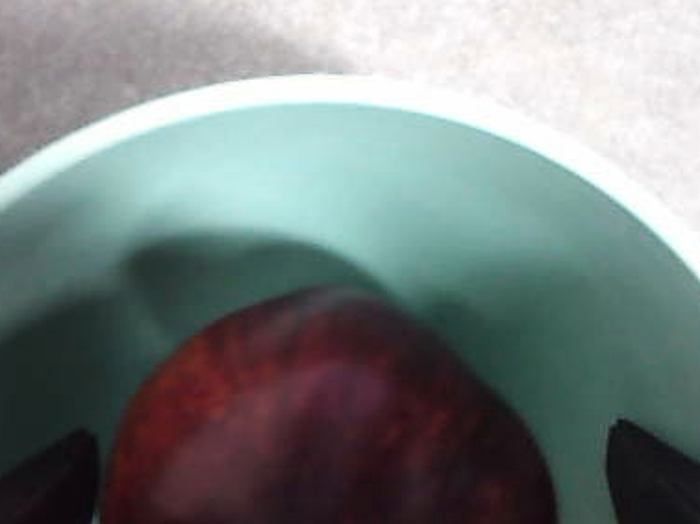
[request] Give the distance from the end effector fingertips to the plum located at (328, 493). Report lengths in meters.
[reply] Roughly 0.028 m
